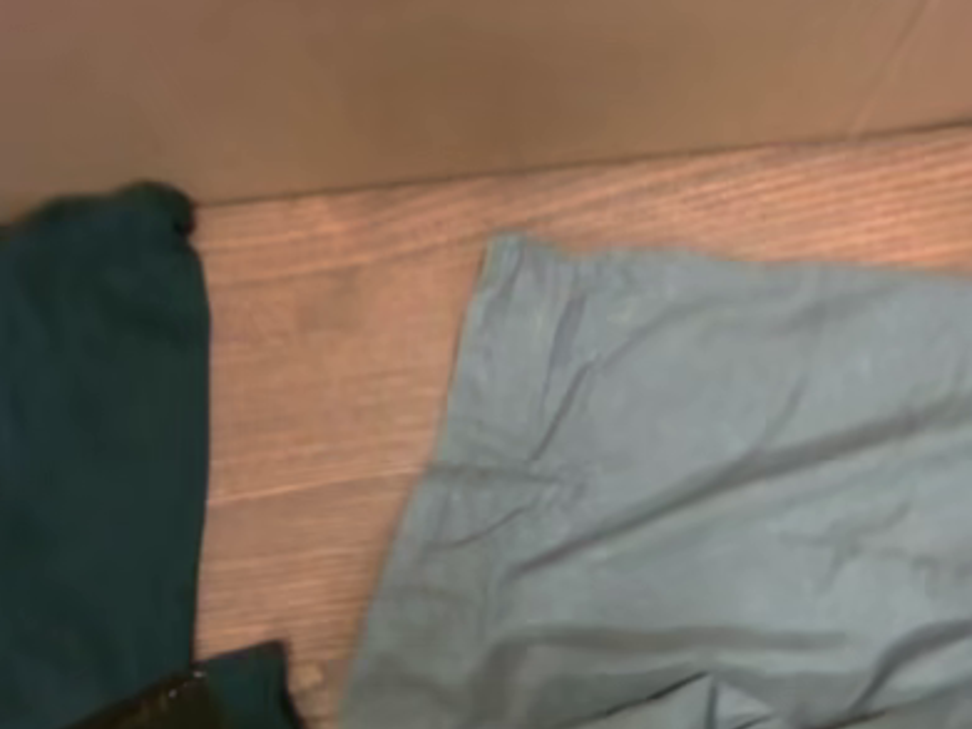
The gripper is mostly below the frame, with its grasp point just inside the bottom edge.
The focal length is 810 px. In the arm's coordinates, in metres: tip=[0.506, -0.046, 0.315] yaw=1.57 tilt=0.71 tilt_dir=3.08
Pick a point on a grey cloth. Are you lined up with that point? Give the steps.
Grey cloth: at (831, 496)
Spot straight below the gripper: (573, 658)
Gap right in the image ≈ 0.135 m
Gap up in the image ≈ 0.083 m
Image right, in the arm's axes = (cos(yaw), sin(yaw)) = (cos(1.57), sin(1.57)) = (0.001, 1.000)
Image up, in the arm's axes = (-sin(yaw), cos(yaw)) = (-1.000, 0.001)
Move = gap right × image right + gap up × image up = 0.135 × (0.001, 1.000) + 0.083 × (-1.000, 0.001) = (-0.083, 0.135) m
Target = tip + move = (0.506, -0.046) + (-0.083, 0.135) = (0.423, 0.089) m
Length of the move = √((-0.083)² + 0.135²) = 0.158 m
Lined up (within 0.02 m)? 0.158 ≥ 0.02, so no
